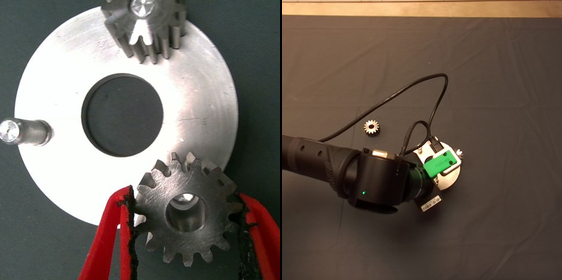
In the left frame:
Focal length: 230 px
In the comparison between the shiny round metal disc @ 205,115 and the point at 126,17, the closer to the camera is the point at 126,17.
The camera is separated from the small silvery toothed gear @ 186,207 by 3.7 in.
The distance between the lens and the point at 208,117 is 5.1 in.
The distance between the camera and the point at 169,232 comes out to 3.3 in.
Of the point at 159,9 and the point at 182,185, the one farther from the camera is the point at 159,9.
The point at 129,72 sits 5.4 in from the camera.
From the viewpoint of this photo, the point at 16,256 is 6.0 in away.
